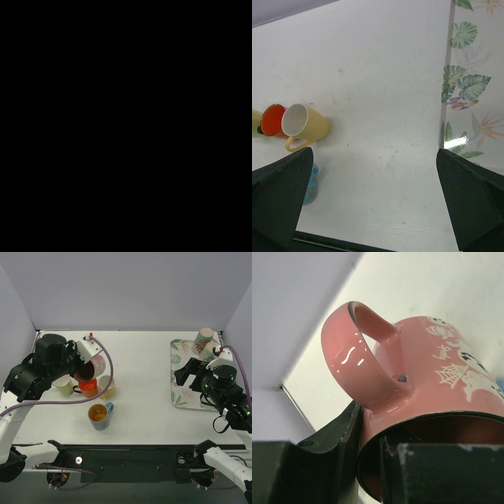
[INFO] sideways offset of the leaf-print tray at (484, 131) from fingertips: right 21 centimeters
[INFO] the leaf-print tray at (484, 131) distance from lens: 41 centimeters
